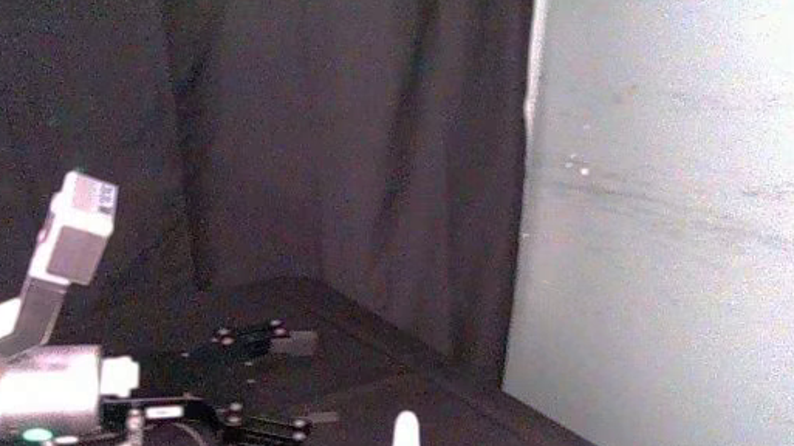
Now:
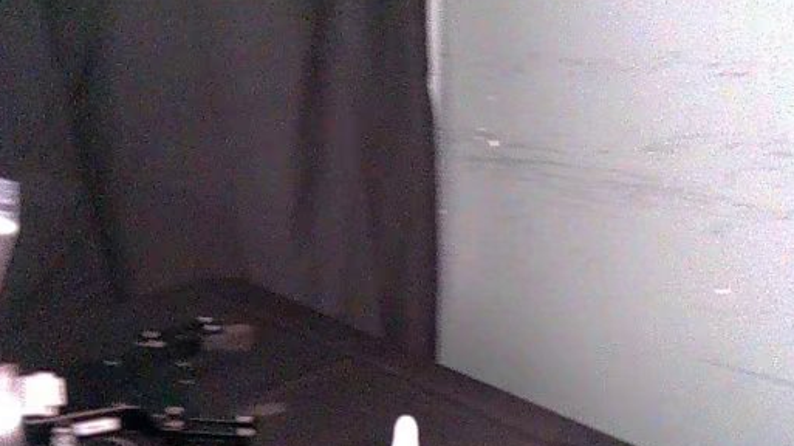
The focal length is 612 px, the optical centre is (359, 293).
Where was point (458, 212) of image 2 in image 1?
[540, 237]
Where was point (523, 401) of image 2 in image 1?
[580, 440]
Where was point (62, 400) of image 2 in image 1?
[136, 384]
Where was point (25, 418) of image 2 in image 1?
[102, 397]
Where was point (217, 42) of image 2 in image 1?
[319, 52]
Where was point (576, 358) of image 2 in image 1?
[646, 400]
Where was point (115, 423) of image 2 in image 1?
[180, 411]
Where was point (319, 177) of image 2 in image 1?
[404, 189]
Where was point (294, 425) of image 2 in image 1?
[349, 432]
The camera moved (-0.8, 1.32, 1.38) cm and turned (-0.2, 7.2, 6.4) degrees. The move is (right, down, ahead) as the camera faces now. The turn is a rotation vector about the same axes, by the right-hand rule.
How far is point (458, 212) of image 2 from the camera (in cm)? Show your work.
Match in image 1: (540, 237)
Lens distortion: small
Corrected for the turn = (540, 237) rotated by (0.2, -7.2, -6.4) degrees = (452, 221)
Parallax in y = 221 - 212 = 9 px, too small to triangulate
Depth by eye ≈ 96.3 cm
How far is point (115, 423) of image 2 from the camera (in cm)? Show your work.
Match in image 1: (180, 411)
Lens distortion: small
Corrected for the turn = (180, 411) rotated by (0.2, -7.2, -6.4) degrees = (108, 439)
Parallax in y = 439 - 423 = 16 px
Pixels from centre = 439 - 293 = 146 px
Depth = (focal length × move down - pixels from centre × move ahead) / parallax = (612 × 1.32 - 146 × 1.38) / 16 = (807.84 - 201.48) / 16 = 606.36 / 16 = 37.9 cm
